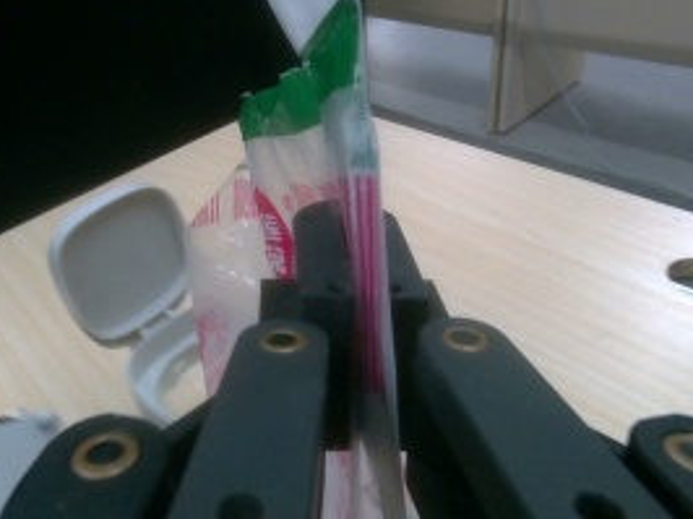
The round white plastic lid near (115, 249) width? approximately 75 millimetres
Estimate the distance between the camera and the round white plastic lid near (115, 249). approximately 293 millimetres
